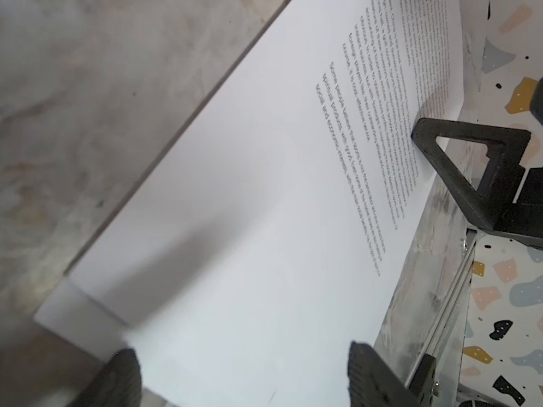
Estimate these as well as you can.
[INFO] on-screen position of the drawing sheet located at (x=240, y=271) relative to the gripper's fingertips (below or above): above
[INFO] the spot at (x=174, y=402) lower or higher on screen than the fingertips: lower
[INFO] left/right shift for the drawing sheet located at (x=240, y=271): right by 1 mm
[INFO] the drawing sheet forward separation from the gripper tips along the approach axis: 35 mm
